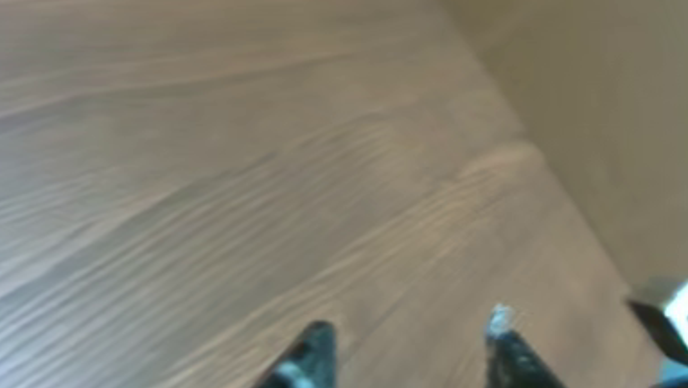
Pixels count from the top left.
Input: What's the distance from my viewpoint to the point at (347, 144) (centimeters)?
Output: 65.9 centimeters
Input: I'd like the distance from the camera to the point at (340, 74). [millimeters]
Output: 708 millimeters
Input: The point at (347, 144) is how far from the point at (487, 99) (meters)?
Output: 0.351 meters
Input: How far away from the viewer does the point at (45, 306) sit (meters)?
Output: 0.413 meters
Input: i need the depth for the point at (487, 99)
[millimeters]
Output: 911 millimeters
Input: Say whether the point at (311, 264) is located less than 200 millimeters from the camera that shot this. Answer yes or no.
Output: no
